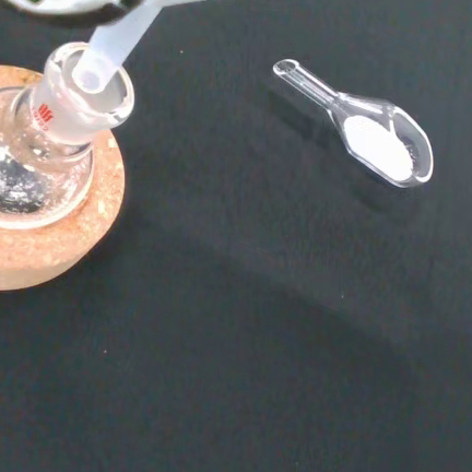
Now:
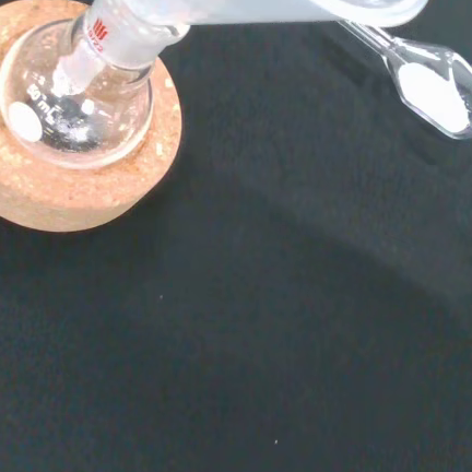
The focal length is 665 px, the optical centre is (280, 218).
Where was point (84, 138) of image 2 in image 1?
[26, 199]
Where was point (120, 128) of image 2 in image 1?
[64, 186]
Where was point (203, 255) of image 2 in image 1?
[150, 308]
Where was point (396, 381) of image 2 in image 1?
[345, 428]
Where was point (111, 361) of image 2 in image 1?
[55, 417]
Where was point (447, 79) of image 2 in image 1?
[389, 130]
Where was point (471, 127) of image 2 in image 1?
[415, 177]
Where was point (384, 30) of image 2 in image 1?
[328, 85]
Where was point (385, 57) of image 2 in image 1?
[330, 111]
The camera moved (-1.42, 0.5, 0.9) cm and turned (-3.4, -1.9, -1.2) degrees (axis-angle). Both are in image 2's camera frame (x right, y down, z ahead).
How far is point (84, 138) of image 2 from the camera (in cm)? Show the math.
Same point in image 1: (26, 199)
Lens distortion: small
With the camera's turn undone = (26, 199) rotated by (3.4, 1.9, 1.2) degrees = (51, 155)
Parallax in x = 51 - 84 = -33 px
Pixels from centre = 51 - 280 = -229 px
Depth = (focal length * move right - pixels from centre * move ahead) / parallax = (665 * (-1.42) - (-229) * 0.9) / (-33) = (-944.3 - (-206.1)) / (-33) = -738.2 / (-33) = 22.4 cm
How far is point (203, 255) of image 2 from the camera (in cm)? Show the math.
Same point in image 1: (150, 308)
Lens distortion: small
With the camera's turn undone = (150, 308) rotated by (3.4, 1.9, 1.2) degrees = (172, 265)
Parallax in x = 172 - 203 = -31 px
Pixels from centre = 172 - 280 = -108 px
Depth = (focal length * move right - pixels from centre * move ahead) / parallax = (665 * (-1.42) - (-108) * 0.9) / (-31) = (-944.3 - (-97.2)) / (-31) = -847.1 / (-31) = 27.3 cm
